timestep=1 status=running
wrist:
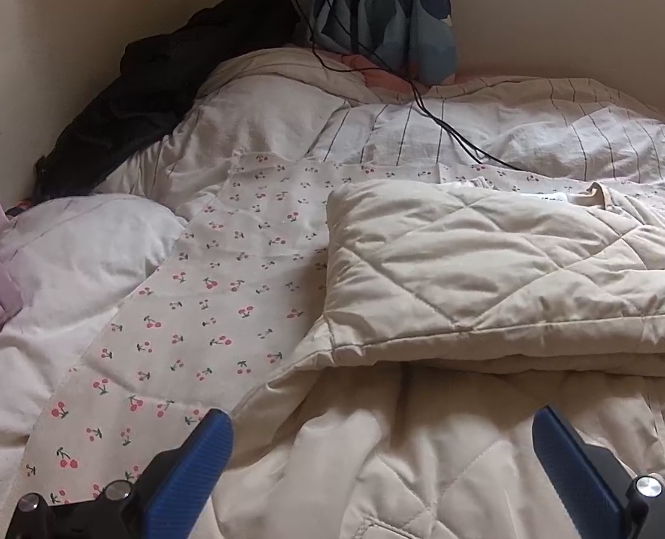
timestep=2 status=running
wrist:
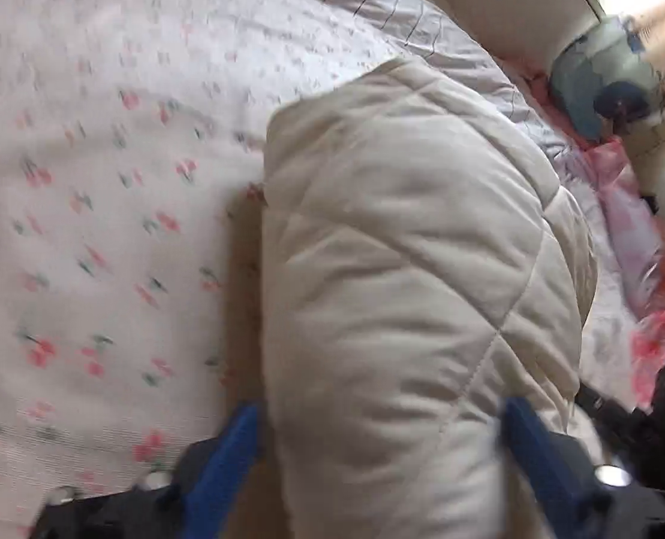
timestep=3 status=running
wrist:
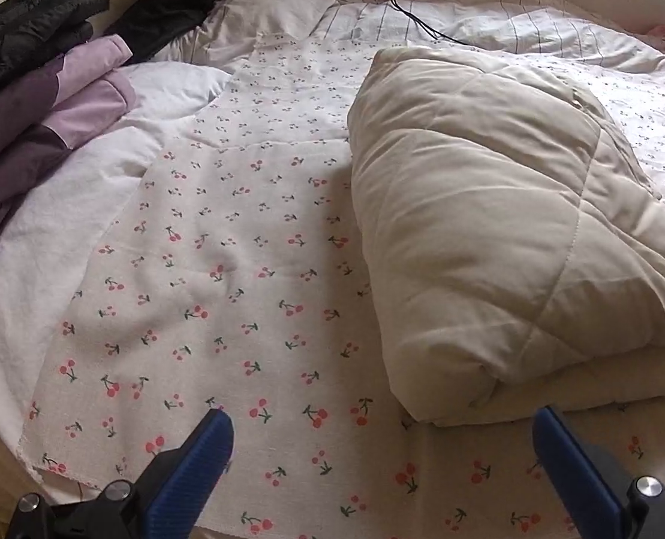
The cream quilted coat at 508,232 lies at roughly 6in from the camera.
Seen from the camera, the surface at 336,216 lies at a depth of 13in.
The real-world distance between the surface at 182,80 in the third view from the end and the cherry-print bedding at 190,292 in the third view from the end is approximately 17in.
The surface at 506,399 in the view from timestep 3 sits 7in from the camera.
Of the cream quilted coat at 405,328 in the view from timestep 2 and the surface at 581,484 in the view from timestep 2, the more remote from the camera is the cream quilted coat at 405,328 in the view from timestep 2.
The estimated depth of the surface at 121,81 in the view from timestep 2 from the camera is 7in.
